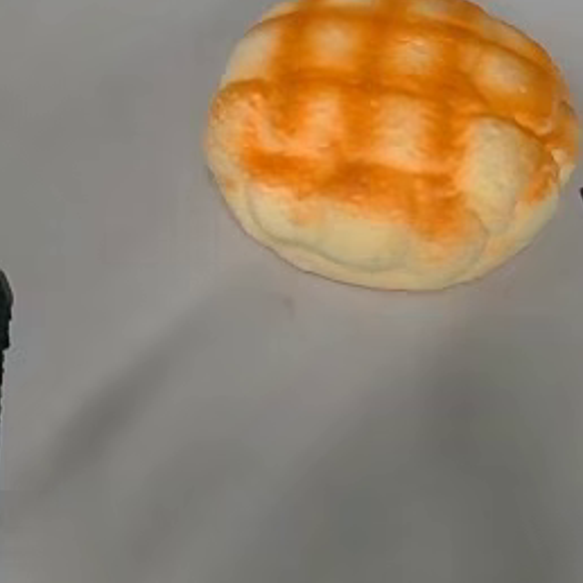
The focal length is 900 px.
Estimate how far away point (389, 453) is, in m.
0.186
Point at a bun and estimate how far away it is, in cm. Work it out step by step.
Location: (389, 127)
Opposite edges: (230, 57), (549, 217)
Apparent span = √((549 - 230)² + (217 - 57)²) = 357 px
Actual span ≈ 8.6 cm
Depth = focal length · actual span / apparent span = 900 · 8.6 / 357 = 21.7 cm
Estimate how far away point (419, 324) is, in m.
0.205
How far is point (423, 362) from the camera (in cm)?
19.9
